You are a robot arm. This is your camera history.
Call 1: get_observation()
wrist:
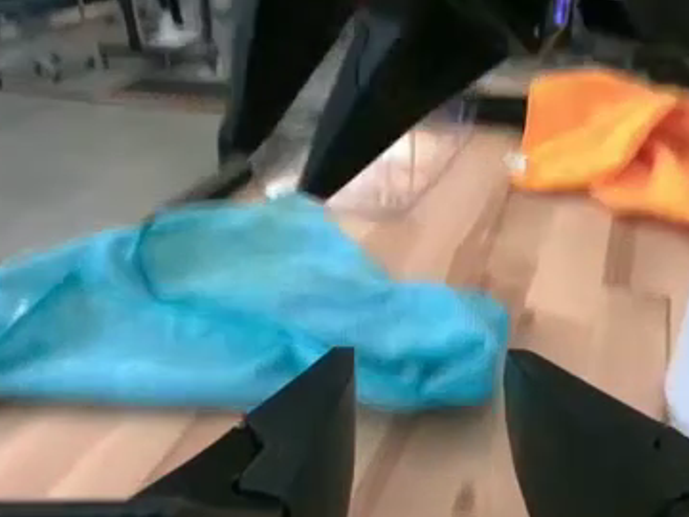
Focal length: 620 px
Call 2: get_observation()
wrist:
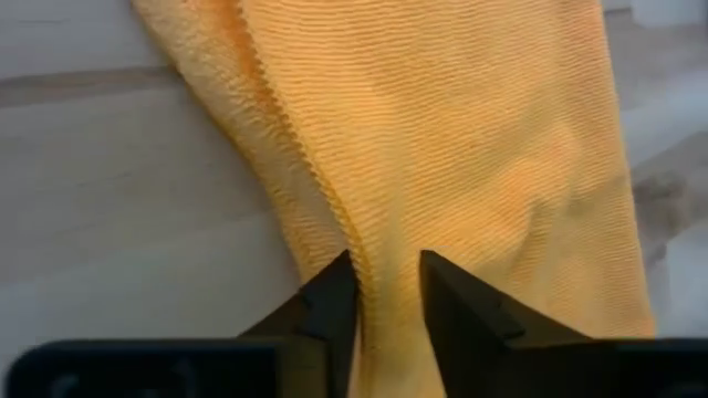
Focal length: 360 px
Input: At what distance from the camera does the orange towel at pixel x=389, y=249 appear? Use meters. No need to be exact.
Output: Close to 0.1 meters.
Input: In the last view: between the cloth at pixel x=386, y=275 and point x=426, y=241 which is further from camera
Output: I'd go with point x=426, y=241.
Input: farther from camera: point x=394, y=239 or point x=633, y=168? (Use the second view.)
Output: Point x=633, y=168 sits farther back.
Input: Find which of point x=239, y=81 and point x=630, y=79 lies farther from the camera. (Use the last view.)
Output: Point x=630, y=79.
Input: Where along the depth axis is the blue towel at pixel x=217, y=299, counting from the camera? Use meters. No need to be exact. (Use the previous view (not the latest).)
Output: 0.4 meters, roughly.
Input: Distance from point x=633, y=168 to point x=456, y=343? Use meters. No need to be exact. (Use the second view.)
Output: approx 0.2 meters
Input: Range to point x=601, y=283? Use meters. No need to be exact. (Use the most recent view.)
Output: That's 0.2 meters.
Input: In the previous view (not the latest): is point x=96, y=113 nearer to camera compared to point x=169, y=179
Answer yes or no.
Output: no
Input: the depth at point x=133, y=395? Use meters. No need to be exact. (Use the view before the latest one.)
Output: Somewhere near 0.3 meters.
